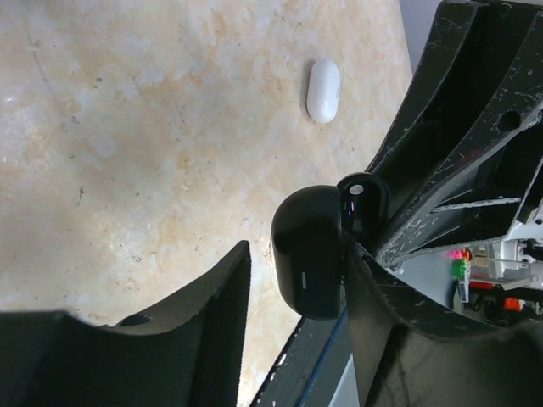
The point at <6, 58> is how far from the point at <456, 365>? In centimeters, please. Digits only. 22.1
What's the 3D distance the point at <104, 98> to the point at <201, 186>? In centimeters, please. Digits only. 8.7
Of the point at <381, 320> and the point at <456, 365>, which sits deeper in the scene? point at <381, 320>
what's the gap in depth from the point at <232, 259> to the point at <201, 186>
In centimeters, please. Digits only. 14.9
